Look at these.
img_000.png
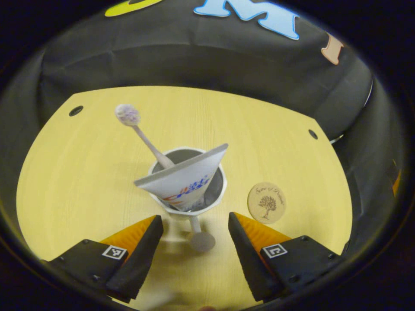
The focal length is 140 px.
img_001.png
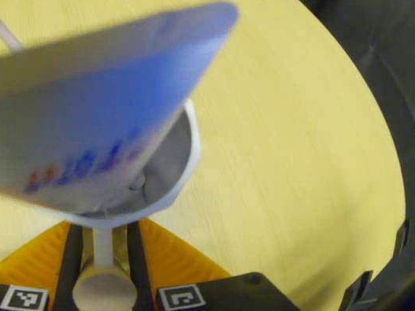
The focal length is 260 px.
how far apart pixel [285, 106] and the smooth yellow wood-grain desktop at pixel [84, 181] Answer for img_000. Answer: 76.4 centimeters
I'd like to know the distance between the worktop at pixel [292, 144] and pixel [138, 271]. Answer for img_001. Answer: 23.8 centimeters
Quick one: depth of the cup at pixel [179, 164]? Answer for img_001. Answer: 11.1 centimeters
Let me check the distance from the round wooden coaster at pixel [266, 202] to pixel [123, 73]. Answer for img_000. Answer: 64.0 centimeters
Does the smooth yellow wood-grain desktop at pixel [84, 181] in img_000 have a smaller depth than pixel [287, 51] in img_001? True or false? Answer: true
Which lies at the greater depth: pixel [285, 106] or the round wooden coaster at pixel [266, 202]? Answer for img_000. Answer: pixel [285, 106]
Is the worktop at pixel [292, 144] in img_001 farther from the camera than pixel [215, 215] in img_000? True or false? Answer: true
